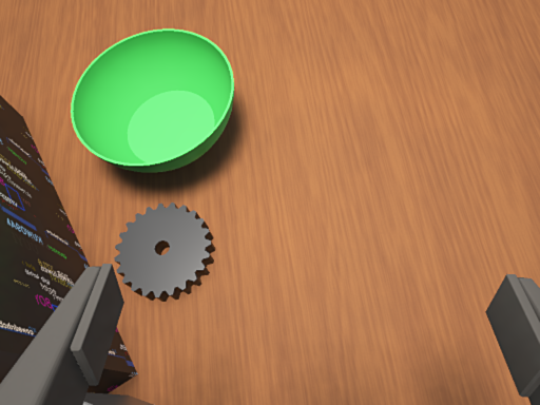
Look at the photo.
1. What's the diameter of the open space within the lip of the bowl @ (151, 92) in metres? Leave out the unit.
0.09
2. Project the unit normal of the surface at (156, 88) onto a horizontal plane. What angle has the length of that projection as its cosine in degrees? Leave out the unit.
41
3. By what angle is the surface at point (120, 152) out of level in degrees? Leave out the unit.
54
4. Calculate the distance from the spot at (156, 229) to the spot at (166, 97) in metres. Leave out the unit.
0.09
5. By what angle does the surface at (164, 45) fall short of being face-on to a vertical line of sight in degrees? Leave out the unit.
71
